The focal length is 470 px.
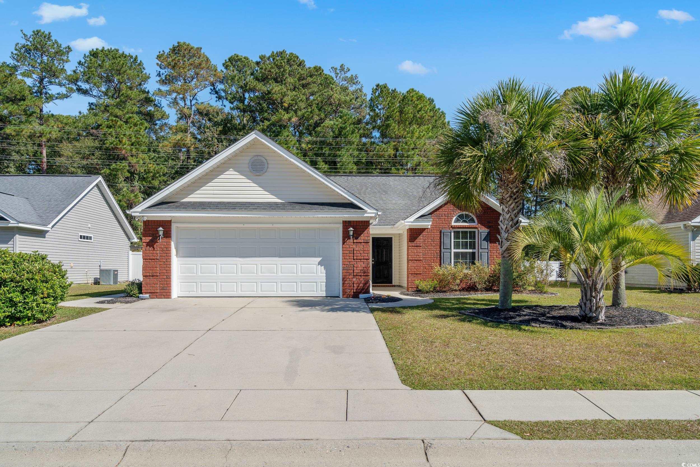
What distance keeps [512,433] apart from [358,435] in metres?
1.53

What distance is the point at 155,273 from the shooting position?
47.8 ft

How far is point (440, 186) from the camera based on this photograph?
14320 mm

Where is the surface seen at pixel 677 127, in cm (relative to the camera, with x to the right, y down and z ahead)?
(734, -237, 1059)

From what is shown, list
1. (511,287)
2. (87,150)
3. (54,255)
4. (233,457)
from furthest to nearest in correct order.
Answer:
(87,150) → (54,255) → (511,287) → (233,457)

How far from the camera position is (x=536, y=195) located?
39.5ft

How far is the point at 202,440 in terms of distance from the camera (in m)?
4.59

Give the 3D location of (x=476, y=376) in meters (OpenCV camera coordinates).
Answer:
(1.74, 1.96, 6.51)

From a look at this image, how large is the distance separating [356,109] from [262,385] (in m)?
38.5

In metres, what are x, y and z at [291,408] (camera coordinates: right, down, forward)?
(-0.67, 2.00, 5.42)

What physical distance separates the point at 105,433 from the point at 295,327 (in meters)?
5.39

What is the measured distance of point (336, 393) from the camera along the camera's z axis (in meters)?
5.93

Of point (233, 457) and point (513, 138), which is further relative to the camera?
point (513, 138)

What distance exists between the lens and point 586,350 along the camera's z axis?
25.2 feet

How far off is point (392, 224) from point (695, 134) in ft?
33.8

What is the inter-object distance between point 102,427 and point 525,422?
4.42 m

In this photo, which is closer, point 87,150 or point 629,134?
point 629,134

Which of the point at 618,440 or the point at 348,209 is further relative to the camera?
the point at 348,209

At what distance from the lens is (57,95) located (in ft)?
128

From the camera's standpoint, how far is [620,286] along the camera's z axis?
38.0ft

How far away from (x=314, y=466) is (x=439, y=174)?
9646mm

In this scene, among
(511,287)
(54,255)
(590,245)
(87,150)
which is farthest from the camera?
(87,150)

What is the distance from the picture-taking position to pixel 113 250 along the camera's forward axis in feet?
92.0
